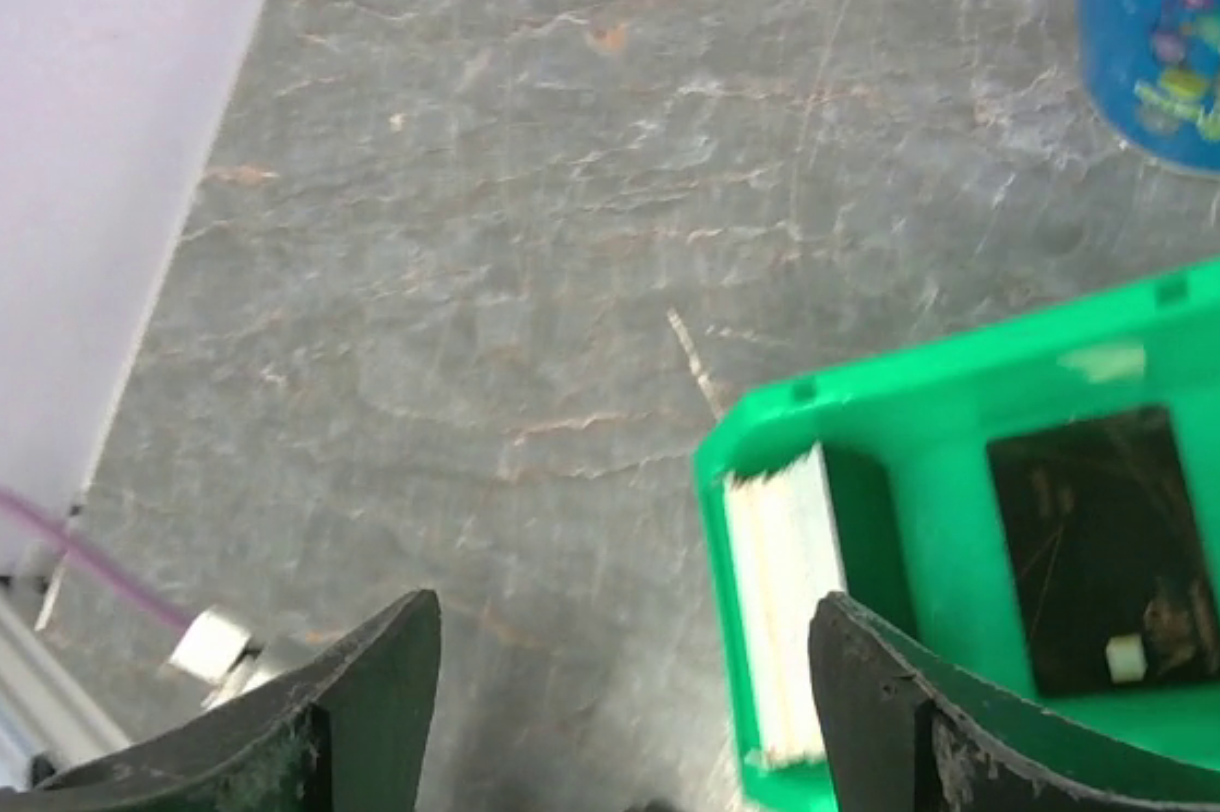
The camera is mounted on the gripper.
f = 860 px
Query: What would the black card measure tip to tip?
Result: Approximately 8.2 centimeters
